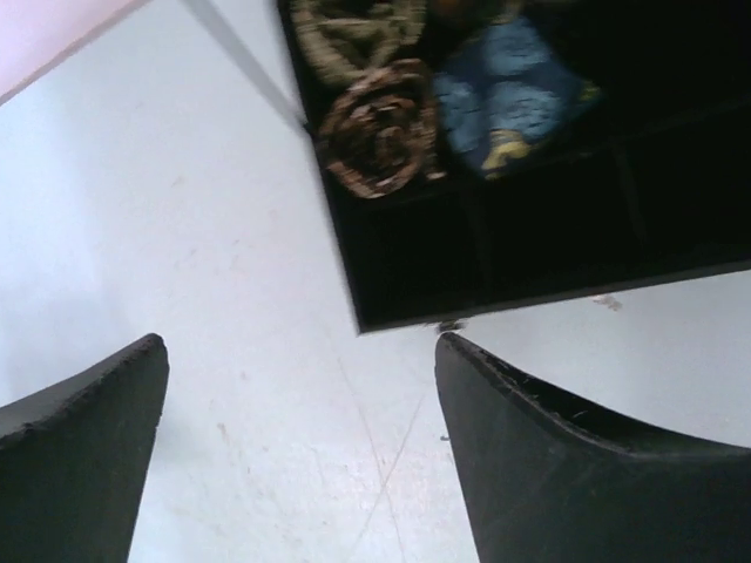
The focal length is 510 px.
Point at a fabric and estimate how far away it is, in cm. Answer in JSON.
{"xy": [509, 93], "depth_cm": 26.7}
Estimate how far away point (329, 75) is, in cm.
32.9
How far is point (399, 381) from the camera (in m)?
0.426
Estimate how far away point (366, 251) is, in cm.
36.7
